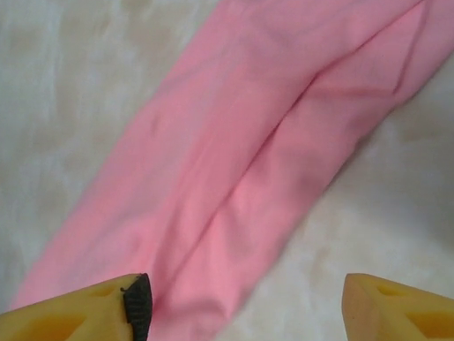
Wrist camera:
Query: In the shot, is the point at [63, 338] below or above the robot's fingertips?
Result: The point at [63, 338] appears below the robot's fingertips in the shot.
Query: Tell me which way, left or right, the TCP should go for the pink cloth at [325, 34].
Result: Going by the photo, right.
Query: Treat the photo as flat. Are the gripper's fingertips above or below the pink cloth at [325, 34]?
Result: In the photo, the gripper's fingertips are below the pink cloth at [325, 34].
